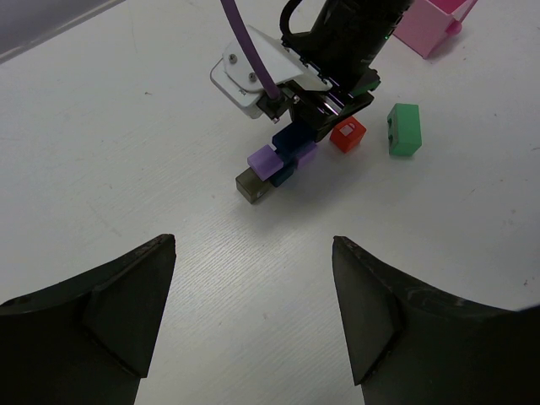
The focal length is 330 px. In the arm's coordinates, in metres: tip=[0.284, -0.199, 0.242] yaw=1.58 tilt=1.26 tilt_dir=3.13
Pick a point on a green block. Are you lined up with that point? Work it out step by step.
Green block: pixel (403, 117)
Going straight down, the gripper lands at: (249, 297)
Gap right in the picture ≈ 0.189 m
Gap up in the picture ≈ 0.215 m
Picture right, in the arm's axes = (cos(yaw), sin(yaw)) = (cos(1.58), sin(1.58)) = (-0.009, 1.000)
Picture up, in the arm's axes = (-sin(yaw), cos(yaw)) = (-1.000, -0.009)
Move = gap right * picture right + gap up * picture up = 0.189 * (-0.009, 1.000) + 0.215 * (-1.000, -0.009) = (-0.217, 0.187) m
Goal = tip + move = (0.284, -0.199) + (-0.217, 0.187) = (0.067, -0.012) m
Length of the move = sqrt((-0.217)^2 + 0.187^2) = 0.286 m
Lined up (within 0.02 m)? 0.286 >= 0.02, so no
